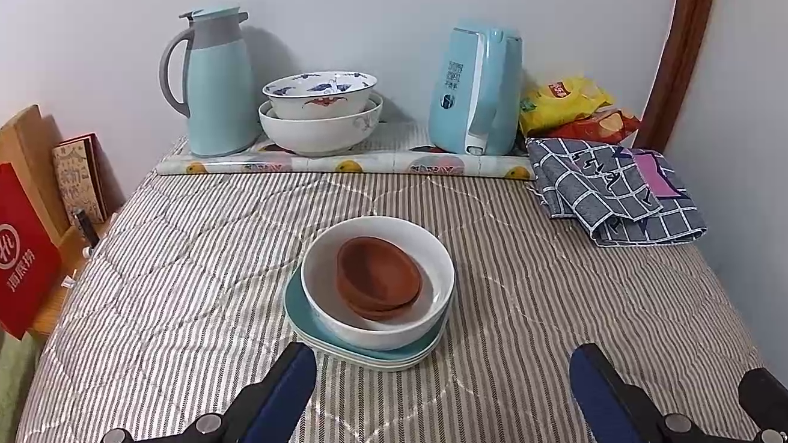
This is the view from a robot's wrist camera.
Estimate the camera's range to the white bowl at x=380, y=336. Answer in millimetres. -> 257
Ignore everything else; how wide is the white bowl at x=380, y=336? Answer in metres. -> 0.121
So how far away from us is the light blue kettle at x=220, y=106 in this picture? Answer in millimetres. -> 468
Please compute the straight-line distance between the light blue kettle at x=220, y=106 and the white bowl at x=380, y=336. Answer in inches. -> 18.3
